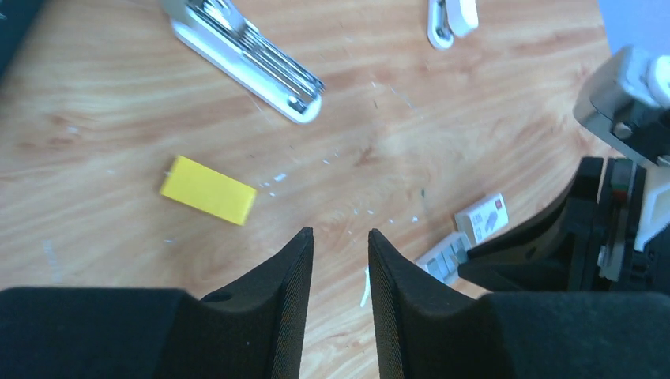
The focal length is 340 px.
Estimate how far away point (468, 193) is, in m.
0.333
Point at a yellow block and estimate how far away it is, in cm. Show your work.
Position in the image: (208, 189)
Endpoints: (168, 173), (249, 209)
Size in the image = sqrt((249 - 168)**2 + (209 - 173)**2) = 89 px
True size ~ 5.0 cm
Distance from the camera = focal length * true size / size in the image = 340 * 5.0 / 89 = 19.1 cm
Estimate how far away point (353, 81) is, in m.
0.275
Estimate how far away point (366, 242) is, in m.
0.269
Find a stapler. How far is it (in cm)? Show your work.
Position in the image: (253, 54)
Endpoints: (226, 74), (259, 30)
Size in the image = sqrt((259 - 226)**2 + (74 - 30)**2) = 55 px
True size ~ 3.4 cm
Distance from the camera = focal length * true size / size in the image = 340 * 3.4 / 55 = 21.0 cm
